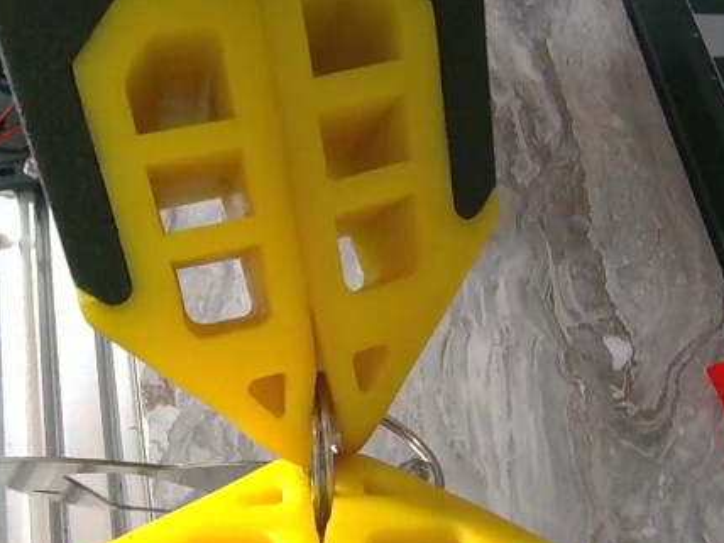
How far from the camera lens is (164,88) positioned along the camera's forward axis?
72mm

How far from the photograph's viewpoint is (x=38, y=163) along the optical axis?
0.209 feet

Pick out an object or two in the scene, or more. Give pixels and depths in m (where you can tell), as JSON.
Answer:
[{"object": "thin silvery keyring", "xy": [322, 437]}, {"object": "flat key", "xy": [32, 474], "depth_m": 0.332}]

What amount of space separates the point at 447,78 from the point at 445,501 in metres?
0.049

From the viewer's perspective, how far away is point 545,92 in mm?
501

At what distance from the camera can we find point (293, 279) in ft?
0.249

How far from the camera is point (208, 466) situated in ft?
1.163

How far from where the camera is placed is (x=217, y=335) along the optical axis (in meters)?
0.075

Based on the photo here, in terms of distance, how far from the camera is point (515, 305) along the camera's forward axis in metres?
0.427

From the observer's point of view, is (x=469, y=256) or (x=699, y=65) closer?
(x=469, y=256)

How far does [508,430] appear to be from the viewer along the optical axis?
0.395m

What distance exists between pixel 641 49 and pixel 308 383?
0.546m

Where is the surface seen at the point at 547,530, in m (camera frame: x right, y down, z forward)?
(0.101, 0.143, 0.378)

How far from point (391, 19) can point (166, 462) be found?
0.327 meters

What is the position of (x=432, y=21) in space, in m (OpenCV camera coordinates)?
(0.008, -0.028, 0.072)

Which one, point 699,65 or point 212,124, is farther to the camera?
point 699,65

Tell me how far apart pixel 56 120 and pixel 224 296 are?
334 millimetres

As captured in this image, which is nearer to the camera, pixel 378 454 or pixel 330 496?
pixel 330 496
